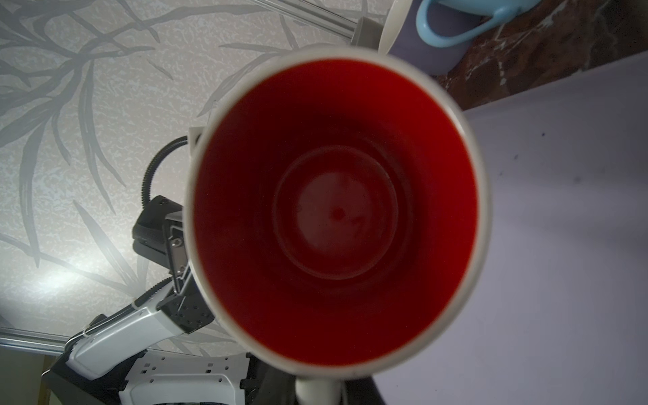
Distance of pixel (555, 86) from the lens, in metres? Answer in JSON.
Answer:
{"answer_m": 0.156}
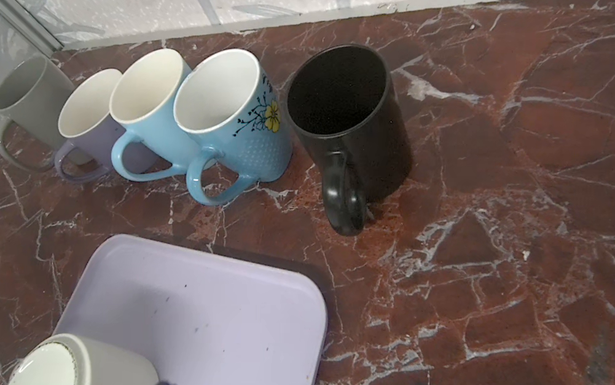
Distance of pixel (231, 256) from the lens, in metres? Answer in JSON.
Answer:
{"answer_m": 0.384}
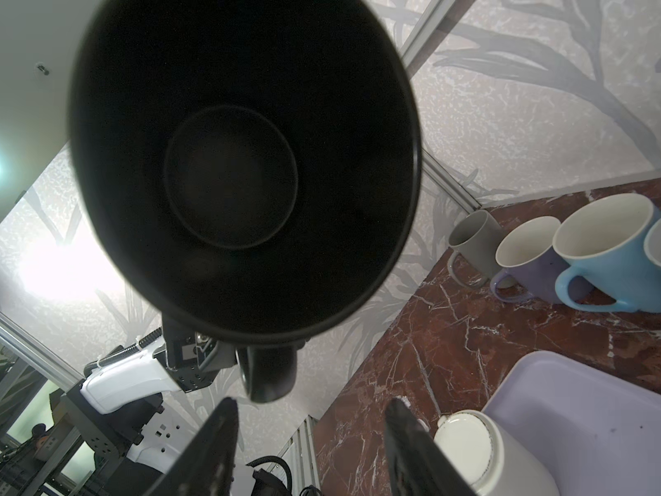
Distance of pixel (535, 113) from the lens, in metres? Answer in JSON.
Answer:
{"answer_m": 0.525}
